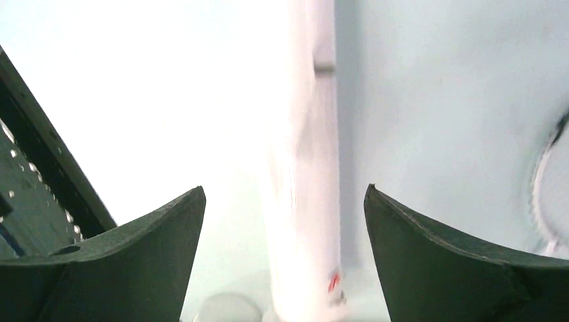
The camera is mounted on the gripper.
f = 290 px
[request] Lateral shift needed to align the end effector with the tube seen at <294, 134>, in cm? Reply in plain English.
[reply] Should be 0.7 centimeters right.
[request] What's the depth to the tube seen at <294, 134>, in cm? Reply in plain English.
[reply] I'd estimate 20.0 centimeters.
